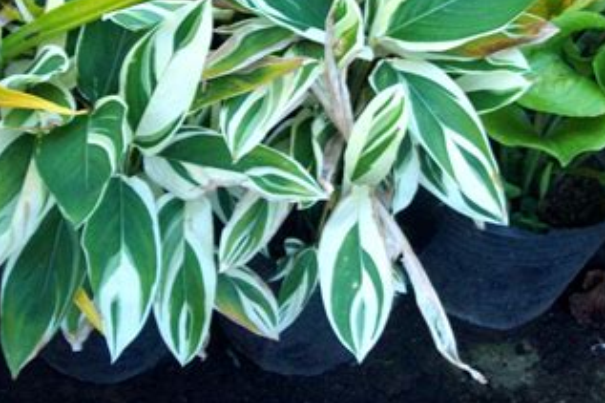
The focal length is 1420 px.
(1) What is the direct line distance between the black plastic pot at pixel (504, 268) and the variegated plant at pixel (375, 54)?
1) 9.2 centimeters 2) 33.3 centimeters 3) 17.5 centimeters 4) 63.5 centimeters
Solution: 2)
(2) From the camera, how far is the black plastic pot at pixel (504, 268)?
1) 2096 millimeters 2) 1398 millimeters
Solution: 2)
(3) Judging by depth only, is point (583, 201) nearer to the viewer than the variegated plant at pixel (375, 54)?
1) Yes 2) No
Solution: 2)
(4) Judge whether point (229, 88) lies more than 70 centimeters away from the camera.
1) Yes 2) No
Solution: 1)
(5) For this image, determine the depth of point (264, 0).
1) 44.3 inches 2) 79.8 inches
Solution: 1)
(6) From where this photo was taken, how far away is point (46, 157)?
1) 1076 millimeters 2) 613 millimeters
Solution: 1)
